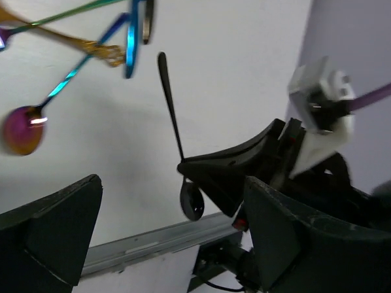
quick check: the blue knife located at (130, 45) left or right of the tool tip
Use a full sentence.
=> Compared with the jaws, the blue knife located at (130, 45) is off to the left.
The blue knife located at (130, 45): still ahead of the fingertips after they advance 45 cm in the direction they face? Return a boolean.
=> false
